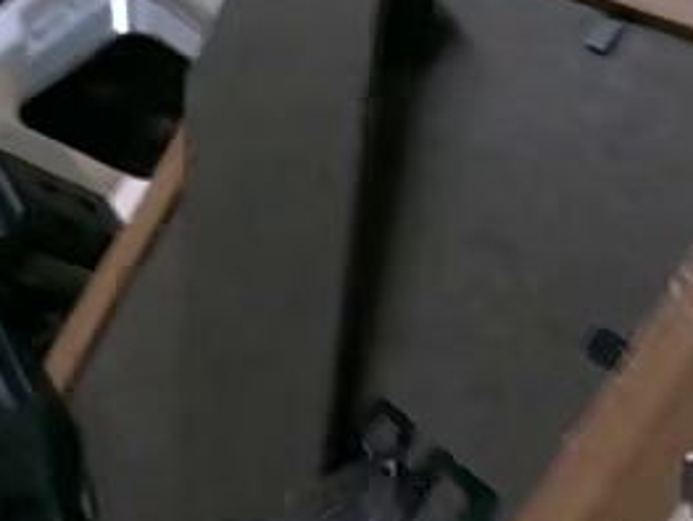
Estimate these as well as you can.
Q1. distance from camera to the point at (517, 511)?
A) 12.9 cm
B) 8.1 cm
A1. A

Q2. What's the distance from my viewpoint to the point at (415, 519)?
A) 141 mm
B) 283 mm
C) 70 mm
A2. A

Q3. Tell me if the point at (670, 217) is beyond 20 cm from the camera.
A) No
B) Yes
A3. A

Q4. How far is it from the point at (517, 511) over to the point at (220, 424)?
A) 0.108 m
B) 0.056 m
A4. B

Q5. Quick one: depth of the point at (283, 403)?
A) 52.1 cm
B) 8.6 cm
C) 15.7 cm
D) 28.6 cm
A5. C

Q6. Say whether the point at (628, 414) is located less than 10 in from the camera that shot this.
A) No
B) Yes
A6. B

